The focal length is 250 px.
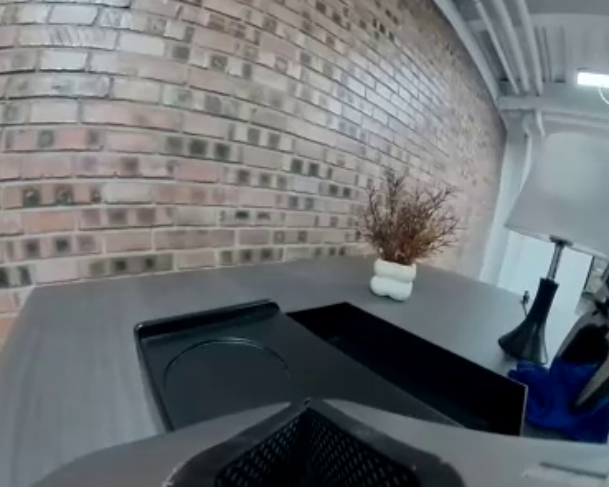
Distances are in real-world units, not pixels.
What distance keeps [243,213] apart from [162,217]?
232 millimetres

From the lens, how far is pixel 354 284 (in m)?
0.599

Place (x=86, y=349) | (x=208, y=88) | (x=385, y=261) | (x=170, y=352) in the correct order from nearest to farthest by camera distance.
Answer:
(x=170, y=352), (x=86, y=349), (x=385, y=261), (x=208, y=88)

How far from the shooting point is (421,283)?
68.7cm

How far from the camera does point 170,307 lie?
360 mm

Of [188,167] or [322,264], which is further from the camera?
[322,264]

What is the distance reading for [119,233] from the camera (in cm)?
52.5

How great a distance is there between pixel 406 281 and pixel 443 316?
4.15 inches

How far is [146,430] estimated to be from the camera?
14.7 cm

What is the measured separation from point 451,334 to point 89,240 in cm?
79.4

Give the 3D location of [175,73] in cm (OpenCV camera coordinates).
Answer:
(-31.6, -43.5, 52.8)

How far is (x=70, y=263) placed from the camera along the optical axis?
45.6cm

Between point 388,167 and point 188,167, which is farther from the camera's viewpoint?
point 388,167

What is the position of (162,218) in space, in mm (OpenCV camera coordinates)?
(-363, -70, 588)

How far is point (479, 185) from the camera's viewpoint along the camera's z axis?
2.148 metres

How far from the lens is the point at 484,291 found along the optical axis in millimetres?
690

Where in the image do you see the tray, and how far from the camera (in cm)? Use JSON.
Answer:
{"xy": [258, 359], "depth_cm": 16.5}

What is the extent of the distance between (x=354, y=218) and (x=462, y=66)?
5.544ft
